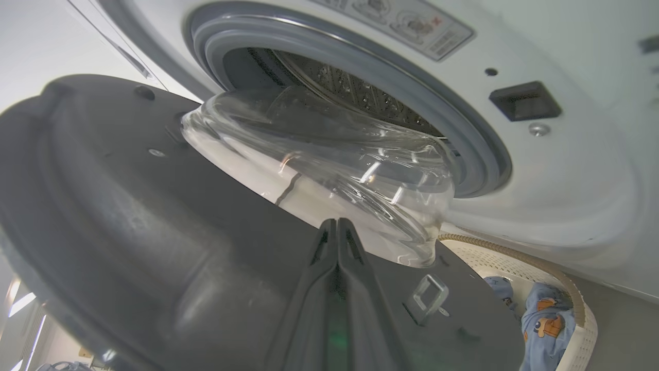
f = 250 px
Input: Estimate the true distance between pixel (579, 352) and pixel (485, 235). Tell me briefly.
Output: Going straight from pixel (579, 352) to pixel (485, 235) covers 173 mm.
Input: what is distance of pixel (485, 235) to the camera
Tell me briefly.
Output: From where the picture was taken, pixel (485, 235) is about 400 mm away.
Input: Does pixel (579, 352) lie farther from the camera than pixel (493, 239)?
Output: No
